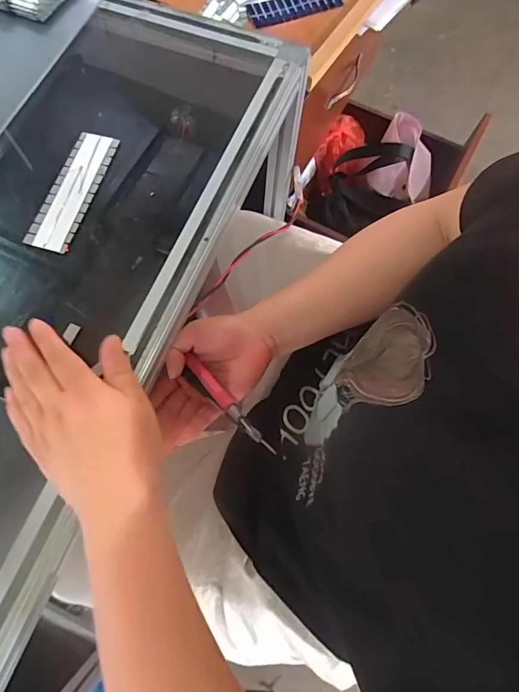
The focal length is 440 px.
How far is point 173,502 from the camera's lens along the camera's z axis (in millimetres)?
487

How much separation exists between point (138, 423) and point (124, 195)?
0.38m

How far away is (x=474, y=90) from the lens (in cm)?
148.6

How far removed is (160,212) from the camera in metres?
0.59

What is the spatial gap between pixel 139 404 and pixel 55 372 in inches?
2.39

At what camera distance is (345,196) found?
88.8 centimetres

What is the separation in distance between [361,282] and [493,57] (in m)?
1.58

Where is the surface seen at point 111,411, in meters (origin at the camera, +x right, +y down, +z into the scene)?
(-0.095, 0.040, 0.281)

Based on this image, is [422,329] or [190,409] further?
[190,409]

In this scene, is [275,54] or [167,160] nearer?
[275,54]

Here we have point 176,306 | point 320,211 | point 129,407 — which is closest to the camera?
point 129,407

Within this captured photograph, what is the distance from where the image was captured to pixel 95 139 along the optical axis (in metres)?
0.39

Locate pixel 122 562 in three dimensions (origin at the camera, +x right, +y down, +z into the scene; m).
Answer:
(-0.074, 0.115, 0.247)

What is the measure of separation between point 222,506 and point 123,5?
21.85 inches

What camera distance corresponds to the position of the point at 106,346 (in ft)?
0.97

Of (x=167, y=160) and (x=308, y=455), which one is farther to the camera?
(x=167, y=160)

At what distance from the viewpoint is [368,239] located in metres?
0.39

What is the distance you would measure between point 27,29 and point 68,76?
73mm

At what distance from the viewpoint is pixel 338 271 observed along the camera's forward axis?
15.32 inches

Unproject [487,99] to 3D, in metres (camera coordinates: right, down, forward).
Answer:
(0.816, -0.886, 1.516)

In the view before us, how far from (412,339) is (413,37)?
172.0 centimetres

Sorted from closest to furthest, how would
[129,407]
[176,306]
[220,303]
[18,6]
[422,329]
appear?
[422,329] < [129,407] < [176,306] < [18,6] < [220,303]

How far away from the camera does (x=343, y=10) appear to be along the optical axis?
1.718 ft
